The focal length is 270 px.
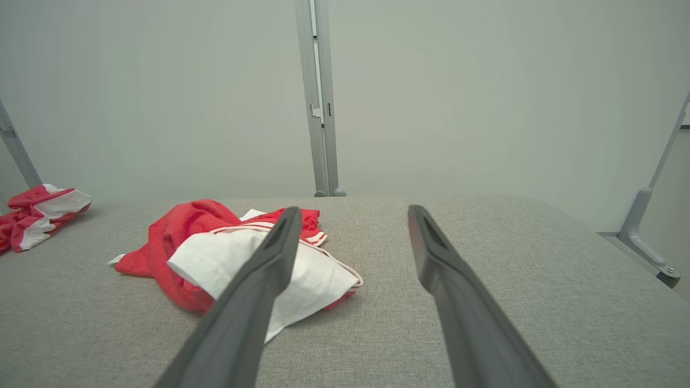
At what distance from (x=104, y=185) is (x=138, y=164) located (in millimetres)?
152

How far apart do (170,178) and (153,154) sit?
80 millimetres

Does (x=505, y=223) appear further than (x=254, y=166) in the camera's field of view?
No

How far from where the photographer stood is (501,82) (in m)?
0.661

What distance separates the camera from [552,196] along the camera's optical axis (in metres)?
0.767

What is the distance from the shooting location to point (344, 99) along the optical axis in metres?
0.698

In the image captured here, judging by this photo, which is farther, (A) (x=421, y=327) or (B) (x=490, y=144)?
(B) (x=490, y=144)

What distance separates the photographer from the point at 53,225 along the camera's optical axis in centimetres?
39.4

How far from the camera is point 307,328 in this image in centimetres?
23.7

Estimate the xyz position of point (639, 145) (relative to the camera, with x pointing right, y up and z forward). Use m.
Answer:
(0.820, 0.135, 0.695)

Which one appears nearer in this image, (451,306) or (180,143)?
(451,306)

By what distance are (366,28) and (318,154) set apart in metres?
0.335

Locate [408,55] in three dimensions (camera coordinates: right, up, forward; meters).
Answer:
(0.161, 0.340, 0.650)

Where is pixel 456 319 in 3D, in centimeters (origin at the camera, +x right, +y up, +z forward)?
(2.9, -3.3, 6.8)

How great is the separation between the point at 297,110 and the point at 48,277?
57.0cm

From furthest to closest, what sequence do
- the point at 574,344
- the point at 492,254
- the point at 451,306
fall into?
the point at 492,254 > the point at 574,344 > the point at 451,306

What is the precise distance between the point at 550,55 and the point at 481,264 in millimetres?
636

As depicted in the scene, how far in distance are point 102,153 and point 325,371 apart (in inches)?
36.77

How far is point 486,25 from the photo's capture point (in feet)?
2.019

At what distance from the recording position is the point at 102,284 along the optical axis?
29.2cm

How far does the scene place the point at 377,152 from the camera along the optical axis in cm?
74.3

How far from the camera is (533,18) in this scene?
603 millimetres

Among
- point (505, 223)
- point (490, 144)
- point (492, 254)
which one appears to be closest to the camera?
point (492, 254)
